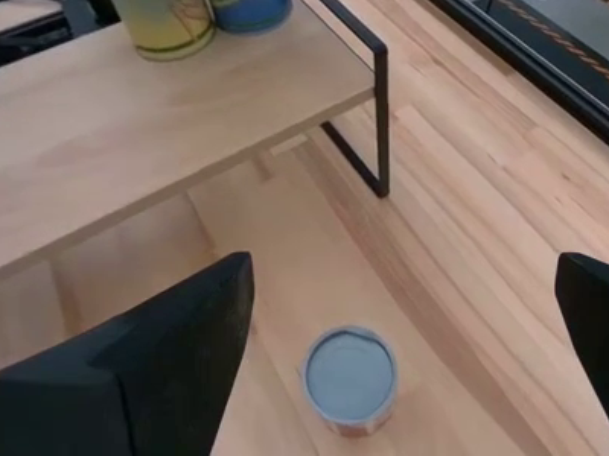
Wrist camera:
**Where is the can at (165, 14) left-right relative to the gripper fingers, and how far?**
I'd say 15.9 cm left.

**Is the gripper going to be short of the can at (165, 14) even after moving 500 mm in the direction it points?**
no

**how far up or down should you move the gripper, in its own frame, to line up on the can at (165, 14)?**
The gripper should go 4.6 cm up.

